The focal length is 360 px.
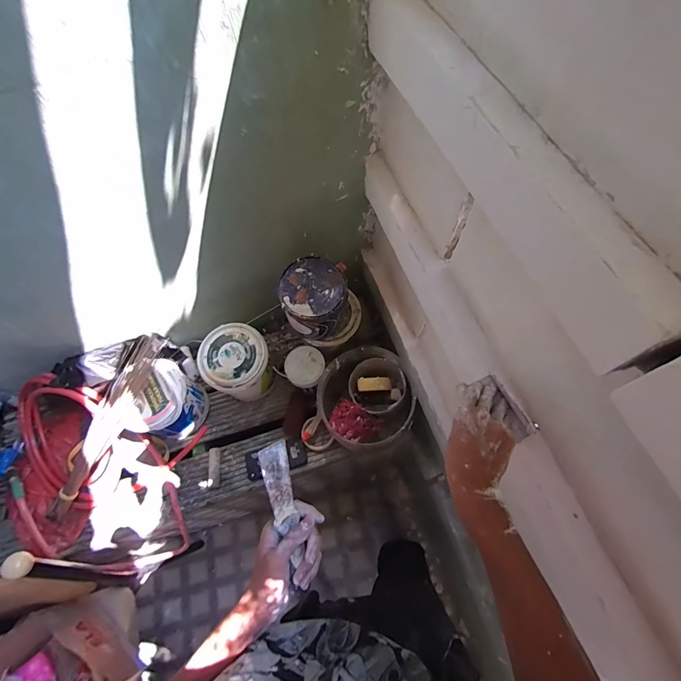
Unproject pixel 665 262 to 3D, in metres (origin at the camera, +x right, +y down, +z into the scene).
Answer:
(0.240, -0.058, 0.269)

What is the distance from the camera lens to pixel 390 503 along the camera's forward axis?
1.432 metres

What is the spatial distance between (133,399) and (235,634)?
0.585 metres

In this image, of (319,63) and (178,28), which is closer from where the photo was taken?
(178,28)

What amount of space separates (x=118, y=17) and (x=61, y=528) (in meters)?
1.089

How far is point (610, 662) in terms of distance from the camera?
41.4 centimetres

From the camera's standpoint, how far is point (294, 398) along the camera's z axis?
105.1 centimetres

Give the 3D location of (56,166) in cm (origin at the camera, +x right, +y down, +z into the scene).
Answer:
(-45.9, -28.1, 58.5)

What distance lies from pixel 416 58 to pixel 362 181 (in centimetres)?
34.6

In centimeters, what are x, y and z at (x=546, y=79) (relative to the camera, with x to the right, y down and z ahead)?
(18.5, -23.4, 32.6)

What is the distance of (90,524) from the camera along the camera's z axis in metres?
0.940

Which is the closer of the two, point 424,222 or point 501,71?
point 501,71

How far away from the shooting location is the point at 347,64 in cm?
58.0

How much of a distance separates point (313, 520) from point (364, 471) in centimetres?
109.4

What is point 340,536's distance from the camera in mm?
1375

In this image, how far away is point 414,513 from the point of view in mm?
1424

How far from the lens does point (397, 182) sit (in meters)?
0.707

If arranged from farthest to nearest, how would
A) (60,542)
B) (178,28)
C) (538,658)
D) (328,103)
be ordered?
1. (60,542)
2. (328,103)
3. (178,28)
4. (538,658)

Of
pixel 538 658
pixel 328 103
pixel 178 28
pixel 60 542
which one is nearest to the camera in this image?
pixel 538 658

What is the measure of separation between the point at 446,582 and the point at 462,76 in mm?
1507

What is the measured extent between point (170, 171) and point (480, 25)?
20.55 inches

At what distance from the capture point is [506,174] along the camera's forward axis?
349mm

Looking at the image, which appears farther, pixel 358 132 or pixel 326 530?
pixel 326 530
